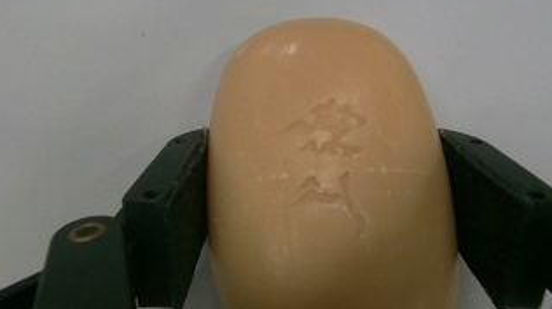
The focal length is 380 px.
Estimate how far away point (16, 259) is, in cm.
10.0
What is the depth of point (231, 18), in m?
0.126
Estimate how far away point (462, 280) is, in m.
0.086
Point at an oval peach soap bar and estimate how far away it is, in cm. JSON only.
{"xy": [332, 227], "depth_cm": 7.0}
